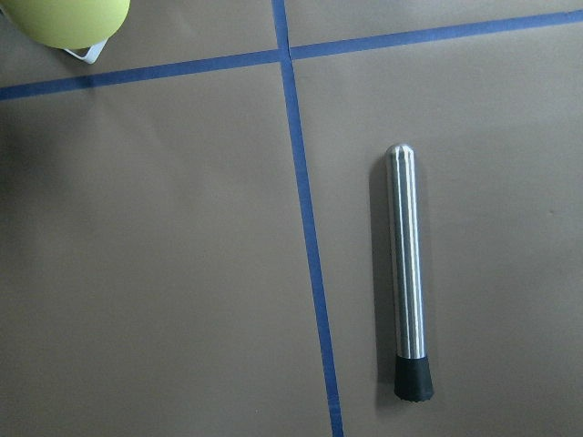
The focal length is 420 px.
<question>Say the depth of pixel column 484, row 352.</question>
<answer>369 millimetres</answer>
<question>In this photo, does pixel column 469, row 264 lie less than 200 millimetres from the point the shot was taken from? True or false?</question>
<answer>false</answer>
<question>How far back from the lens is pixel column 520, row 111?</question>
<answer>351 millimetres</answer>
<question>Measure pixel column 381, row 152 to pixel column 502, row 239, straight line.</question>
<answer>129 millimetres</answer>
